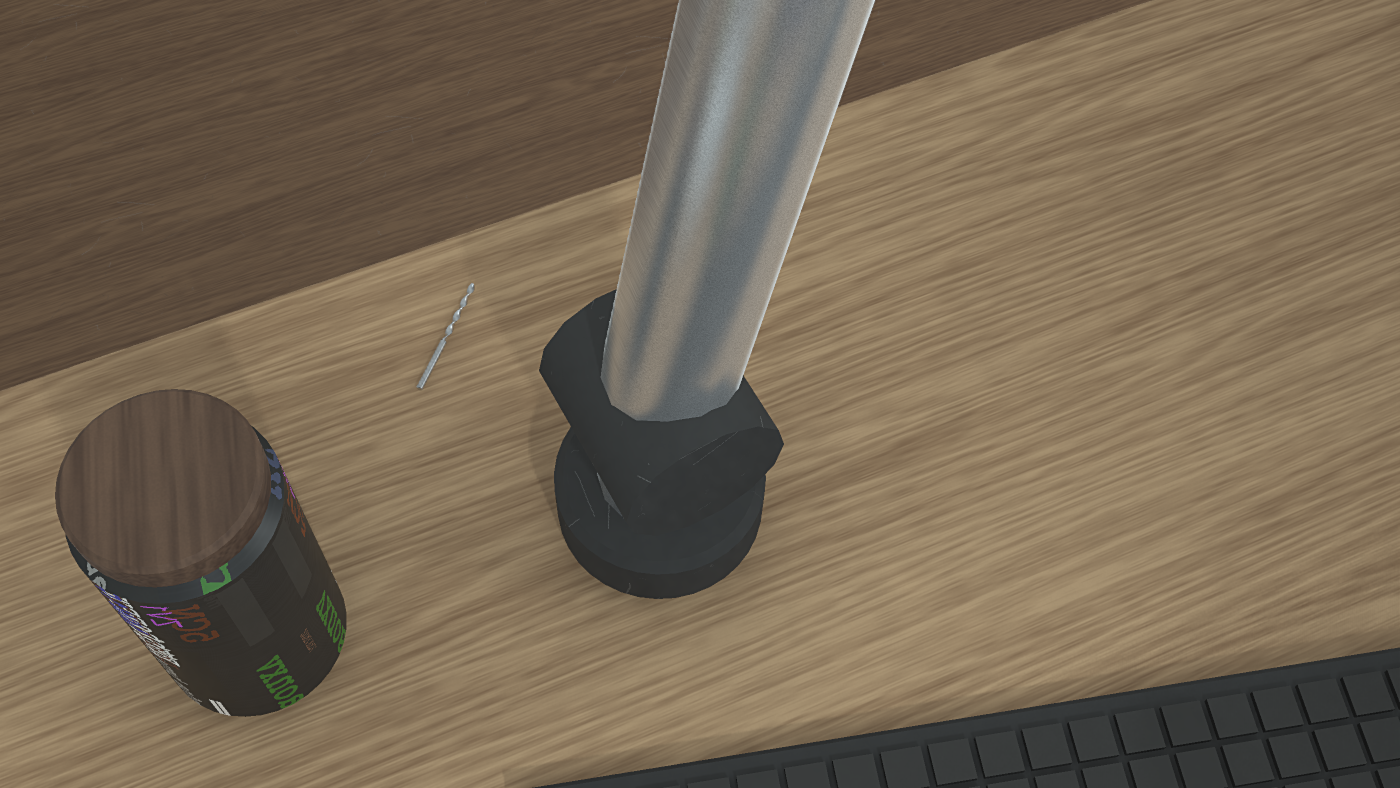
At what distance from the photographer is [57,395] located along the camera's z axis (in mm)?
703

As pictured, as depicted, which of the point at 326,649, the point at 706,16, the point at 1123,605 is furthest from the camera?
the point at 1123,605

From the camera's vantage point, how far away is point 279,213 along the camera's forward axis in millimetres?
1867

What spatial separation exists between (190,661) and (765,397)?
0.27 metres

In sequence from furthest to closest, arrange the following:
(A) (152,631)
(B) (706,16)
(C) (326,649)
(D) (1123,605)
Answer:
1. (D) (1123,605)
2. (C) (326,649)
3. (A) (152,631)
4. (B) (706,16)

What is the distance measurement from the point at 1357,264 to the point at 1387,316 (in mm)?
30

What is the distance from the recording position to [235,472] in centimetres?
52.2

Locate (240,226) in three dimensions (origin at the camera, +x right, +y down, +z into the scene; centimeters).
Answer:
(-53.7, -19.6, 185.7)

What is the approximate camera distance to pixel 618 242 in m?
0.75

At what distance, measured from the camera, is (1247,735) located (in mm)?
627

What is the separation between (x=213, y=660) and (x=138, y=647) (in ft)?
0.31

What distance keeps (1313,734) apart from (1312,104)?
0.34 metres

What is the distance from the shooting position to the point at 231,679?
0.59 meters

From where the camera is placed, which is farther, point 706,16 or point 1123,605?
point 1123,605

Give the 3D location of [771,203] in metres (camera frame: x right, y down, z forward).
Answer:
(0.021, -0.056, 0.469)

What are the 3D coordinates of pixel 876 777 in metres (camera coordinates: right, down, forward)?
(0.068, 0.148, 0.612)

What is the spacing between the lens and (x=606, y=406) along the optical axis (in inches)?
22.70

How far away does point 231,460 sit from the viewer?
524 millimetres

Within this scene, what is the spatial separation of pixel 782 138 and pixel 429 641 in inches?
11.90

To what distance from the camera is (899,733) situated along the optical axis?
2.047 ft

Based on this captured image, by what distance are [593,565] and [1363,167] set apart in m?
0.43

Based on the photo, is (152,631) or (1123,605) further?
(1123,605)
